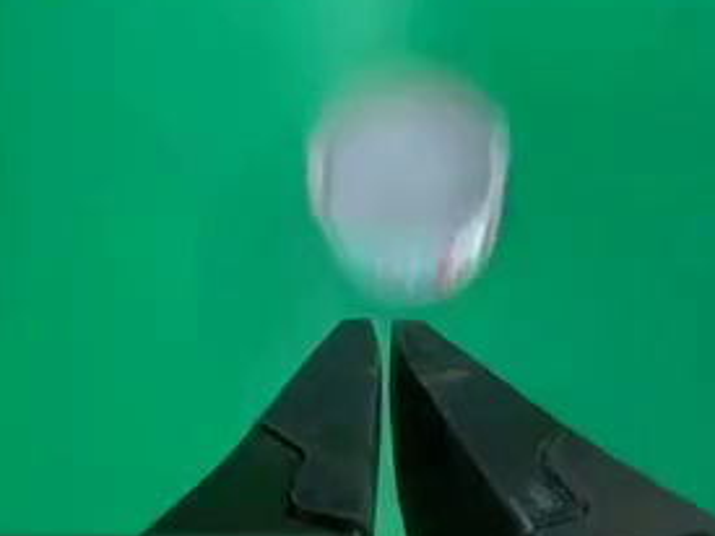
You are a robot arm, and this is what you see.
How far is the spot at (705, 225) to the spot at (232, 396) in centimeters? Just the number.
18.4
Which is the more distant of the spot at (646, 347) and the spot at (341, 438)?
spot at (646, 347)
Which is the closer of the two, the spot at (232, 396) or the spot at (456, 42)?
spot at (232, 396)
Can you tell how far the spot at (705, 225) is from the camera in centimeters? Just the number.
31.4
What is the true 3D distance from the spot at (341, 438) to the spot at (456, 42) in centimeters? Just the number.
31.5
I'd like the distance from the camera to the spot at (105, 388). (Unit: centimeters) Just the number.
31.8
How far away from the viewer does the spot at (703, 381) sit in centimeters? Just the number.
29.1
